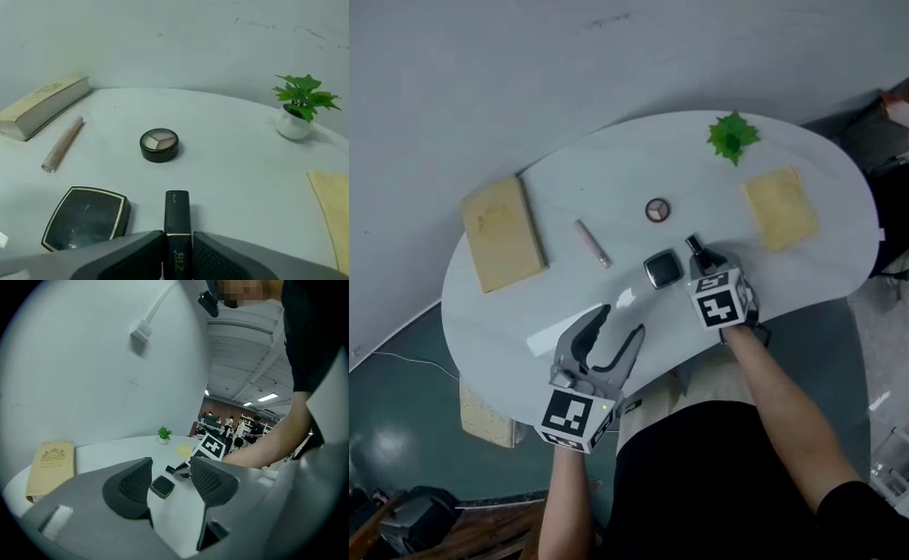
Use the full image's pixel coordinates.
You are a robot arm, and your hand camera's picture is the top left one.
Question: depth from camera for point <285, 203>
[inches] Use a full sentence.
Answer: Looking through the camera, point <285, 203> is about 5.4 in away.

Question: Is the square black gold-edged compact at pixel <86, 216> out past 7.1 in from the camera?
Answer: nope

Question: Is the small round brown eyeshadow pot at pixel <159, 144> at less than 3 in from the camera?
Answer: nope

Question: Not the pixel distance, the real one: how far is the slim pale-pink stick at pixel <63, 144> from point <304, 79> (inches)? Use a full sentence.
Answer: The vector from the slim pale-pink stick at pixel <63, 144> to point <304, 79> has a length of 15.4 in.

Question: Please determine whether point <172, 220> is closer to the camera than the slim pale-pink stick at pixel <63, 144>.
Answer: yep

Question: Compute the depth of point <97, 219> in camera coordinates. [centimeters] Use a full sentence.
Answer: Relative to the camera, point <97, 219> sits at a depth of 11.1 cm.

